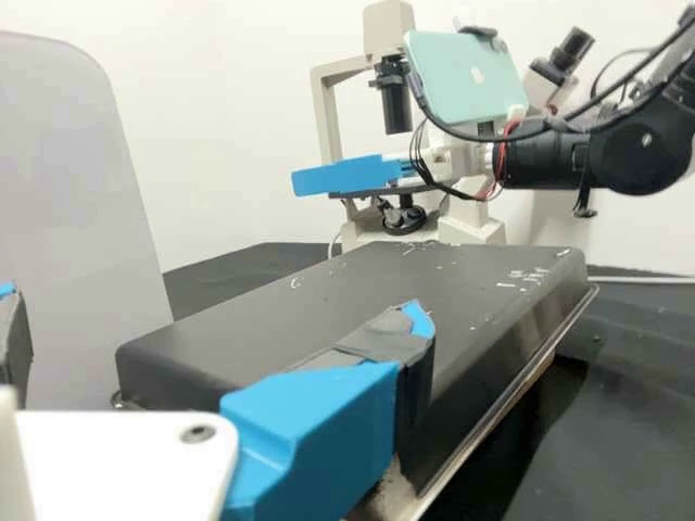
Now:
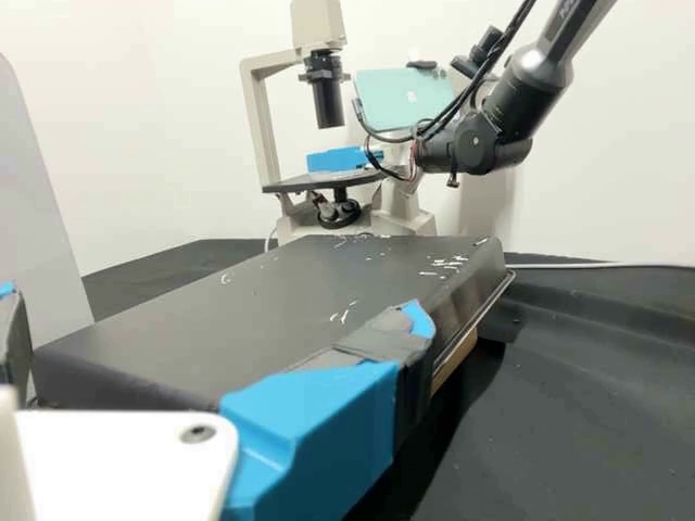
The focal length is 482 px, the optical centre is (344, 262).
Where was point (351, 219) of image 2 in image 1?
[416, 226]
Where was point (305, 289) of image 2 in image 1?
[376, 296]
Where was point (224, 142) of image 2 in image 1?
[291, 149]
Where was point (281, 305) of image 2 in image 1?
[353, 311]
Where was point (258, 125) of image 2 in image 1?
[328, 131]
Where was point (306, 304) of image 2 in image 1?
[378, 311]
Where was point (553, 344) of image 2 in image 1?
[641, 365]
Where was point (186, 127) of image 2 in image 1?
[256, 134]
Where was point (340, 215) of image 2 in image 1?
[405, 221]
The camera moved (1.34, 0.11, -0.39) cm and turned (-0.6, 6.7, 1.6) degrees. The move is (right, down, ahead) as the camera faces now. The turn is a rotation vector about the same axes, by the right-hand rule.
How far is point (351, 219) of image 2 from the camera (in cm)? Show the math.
In image 1: (416, 226)
Lens distortion: small
Corrected for the turn = (416, 226) rotated by (0.6, -6.7, -1.6) degrees = (358, 220)
Shift in x = 358 − 351 = 7 px, too small to triangulate
Estimated depth ≈ 79.0 cm
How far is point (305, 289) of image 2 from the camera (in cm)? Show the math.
In image 1: (376, 296)
Lens distortion: small
Corrected for the turn = (376, 296) rotated by (0.6, -6.7, -1.6) degrees = (320, 291)
Shift in x = 320 − 305 = 15 px
Pixels from centre = 320 − 344 = -24 px
Depth = (focal length × move right − pixels from centre × move ahead) ÷ shift = (482 × 1.34 − (-24) × (-0.39)) ÷ 15 = (645.88 − 9.36) ÷ 15 = 636.52 ÷ 15 = 42.4 cm
